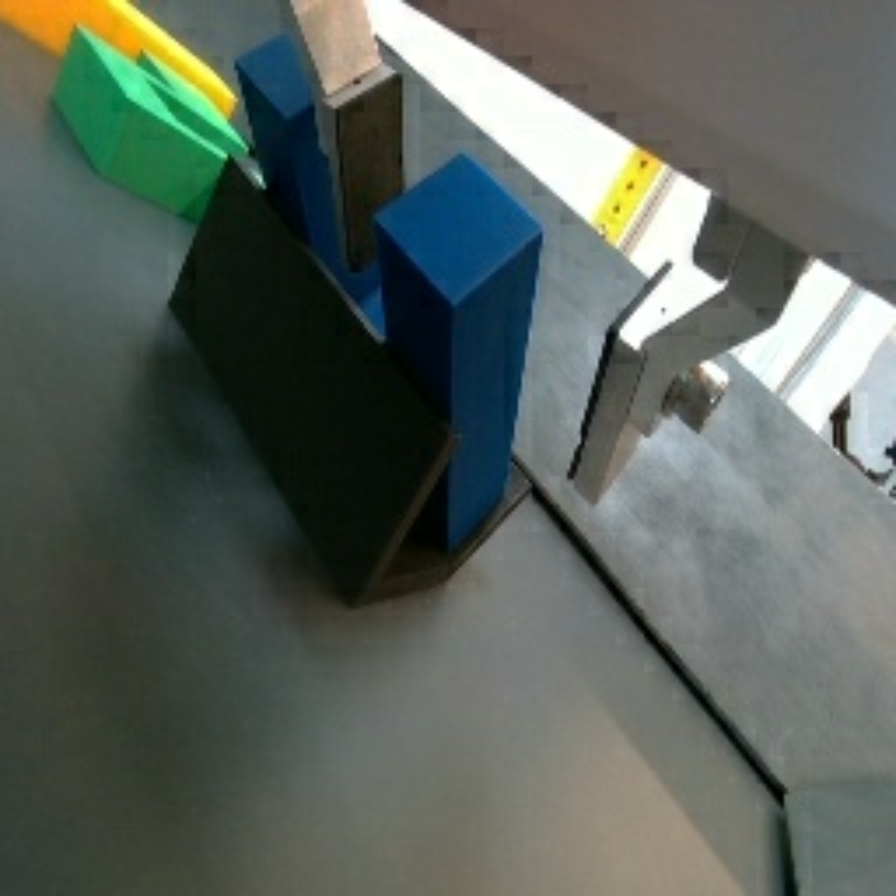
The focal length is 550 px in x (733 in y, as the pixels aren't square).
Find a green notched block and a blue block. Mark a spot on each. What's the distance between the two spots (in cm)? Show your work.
Green notched block: at (117, 110), depth ≈ 23.8 cm
Blue block: at (460, 257), depth ≈ 12.8 cm
Offset across the image ≈ 16.5 cm
Depth offset = 23.8 - 12.8 = 11.0 cm
Total distance = sqrt(offset across the image^2 + depth offset^2) = sqrt(16.5^2 + 11.0^2) = 19.8 cm
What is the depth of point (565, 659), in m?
0.234
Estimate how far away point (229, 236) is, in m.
0.189
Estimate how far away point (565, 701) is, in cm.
20.8
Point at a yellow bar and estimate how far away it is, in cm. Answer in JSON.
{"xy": [117, 29], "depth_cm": 32.7}
